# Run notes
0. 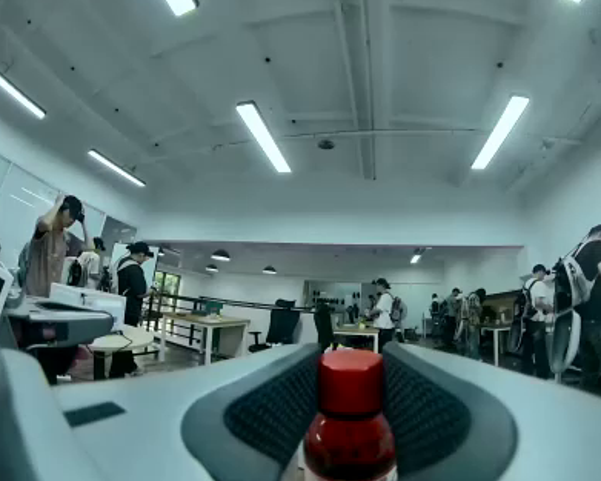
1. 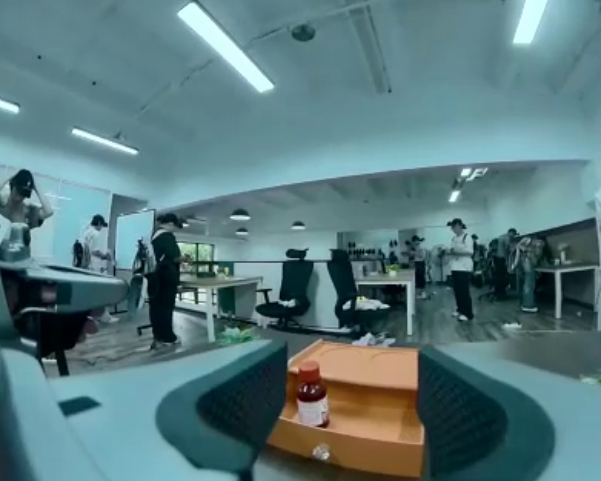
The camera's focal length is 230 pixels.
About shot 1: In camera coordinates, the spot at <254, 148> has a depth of 3.89 meters.
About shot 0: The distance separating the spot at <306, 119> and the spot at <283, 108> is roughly 0.36 meters.
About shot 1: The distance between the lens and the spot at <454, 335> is 2.34 meters.
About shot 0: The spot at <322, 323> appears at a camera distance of 3.25 meters.
